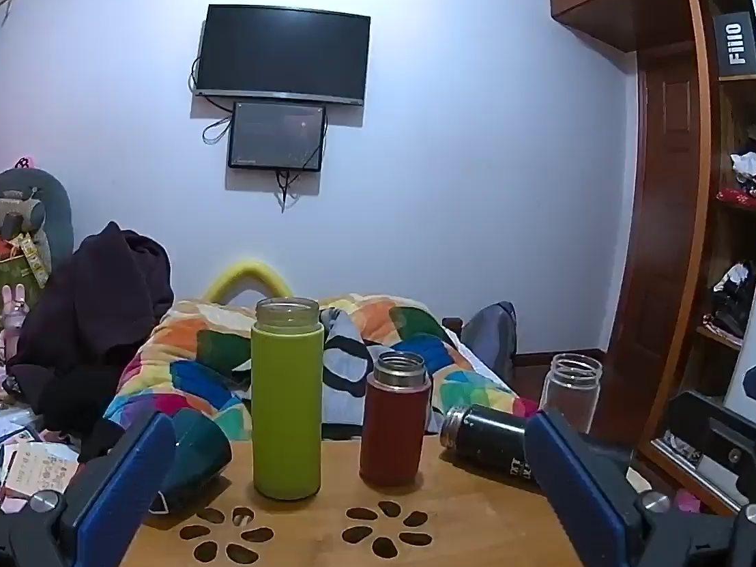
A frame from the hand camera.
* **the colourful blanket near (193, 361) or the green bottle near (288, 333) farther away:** the colourful blanket
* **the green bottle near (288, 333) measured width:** 5.8 cm
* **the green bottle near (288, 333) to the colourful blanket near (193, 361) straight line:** 59.0 cm
